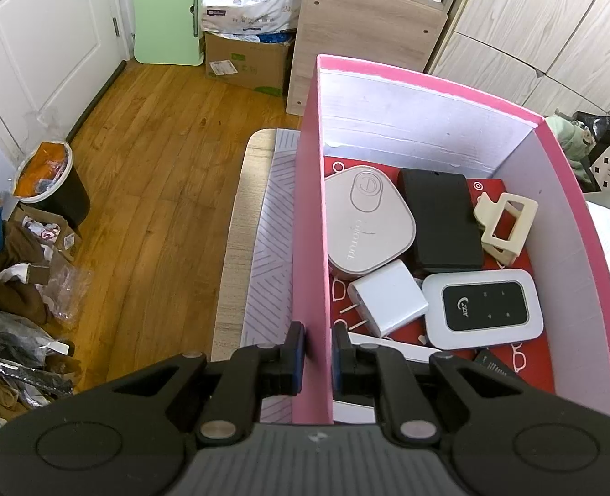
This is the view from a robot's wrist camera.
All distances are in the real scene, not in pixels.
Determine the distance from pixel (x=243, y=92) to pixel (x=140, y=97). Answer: ~0.462 meters
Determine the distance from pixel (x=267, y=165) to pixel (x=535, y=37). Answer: ~1.066 meters
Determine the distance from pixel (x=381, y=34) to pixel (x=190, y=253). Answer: ~0.922 meters
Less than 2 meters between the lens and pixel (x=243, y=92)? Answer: Yes
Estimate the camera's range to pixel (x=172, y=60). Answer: ~1.358 meters
